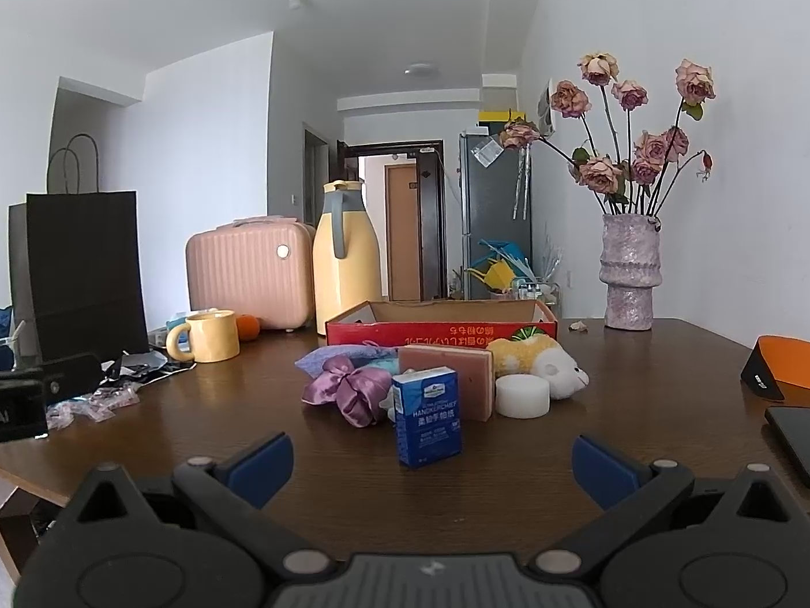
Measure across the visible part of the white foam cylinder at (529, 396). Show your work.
Physical span ≈ 5.8 cm
Edges: (495, 396), (549, 396)
Span in pixels = 549 - 495 = 54 px
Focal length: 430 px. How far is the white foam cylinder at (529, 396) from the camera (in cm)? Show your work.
Depth = focal length × physical span / span in pixels = 430 × 5.8 / 54 = 46.2 cm
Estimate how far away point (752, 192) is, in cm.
62.1
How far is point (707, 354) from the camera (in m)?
0.63
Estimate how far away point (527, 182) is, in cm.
323.9
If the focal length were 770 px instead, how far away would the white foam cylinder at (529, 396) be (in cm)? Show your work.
Depth = focal length × physical span / span in pixels = 770 × 5.8 / 54 = 82.7 cm
